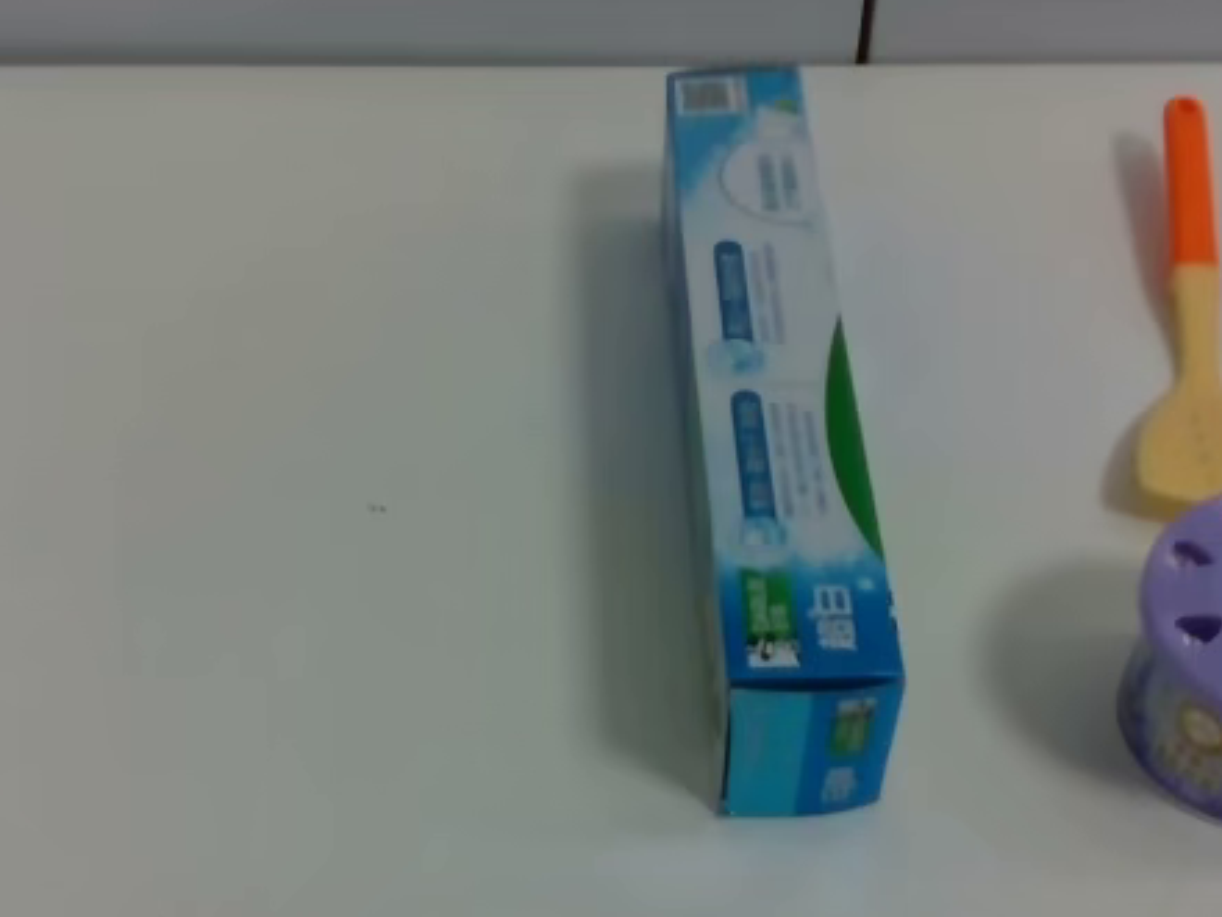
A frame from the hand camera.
Q1. Is the blue-green toothpaste box more than 0.1 meters wide, edge to edge?
1. Yes
2. No
A1. 2. No

Q2. I'd like to know the distance between the blue-green toothpaste box near (798, 593) and the orange handle near (1187, 120).
1. 0.29 meters
2. 1.74 meters
3. 0.96 meters
4. 0.53 meters
A2. 1. 0.29 meters

Q3. what depth is the orange handle at
1. 0.30 meters
2. 0.59 meters
3. 0.15 meters
A3. 2. 0.59 meters

Q4. depth from camera for the blue-green toothpaste box
1. 0.85 meters
2. 0.41 meters
A4. 2. 0.41 meters

